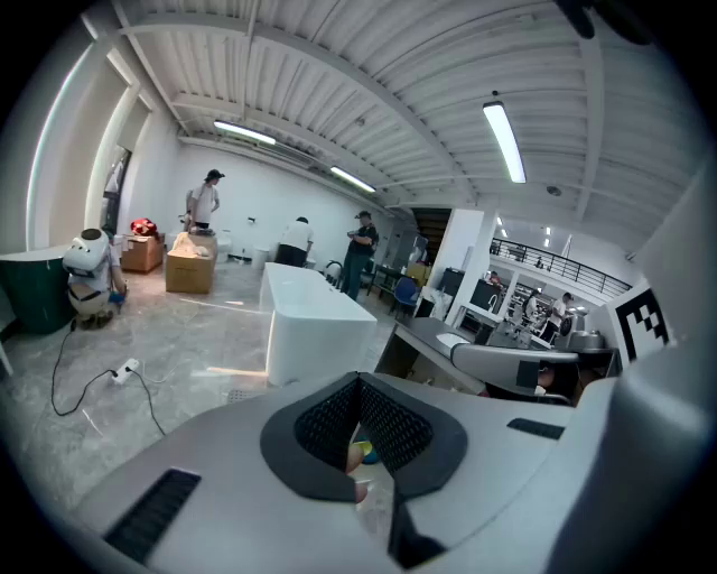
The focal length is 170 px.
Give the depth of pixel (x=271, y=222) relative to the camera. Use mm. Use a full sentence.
The camera is separated from pixel (x=271, y=222) by 3889 millimetres.
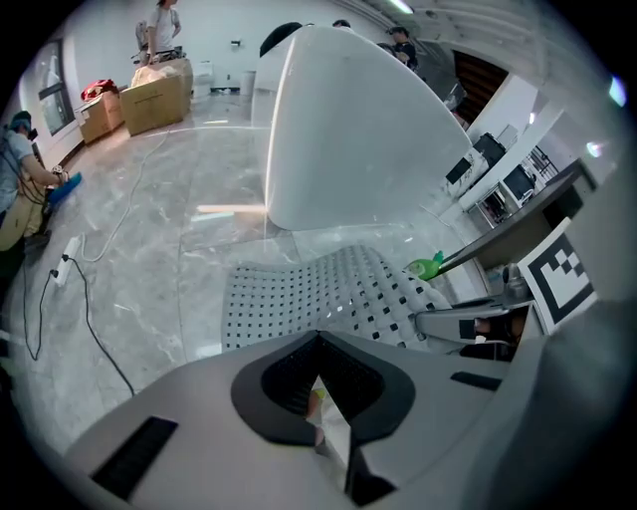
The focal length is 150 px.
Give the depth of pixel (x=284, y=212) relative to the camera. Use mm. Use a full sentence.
The camera is separated from pixel (x=284, y=212) by 498 millimetres.
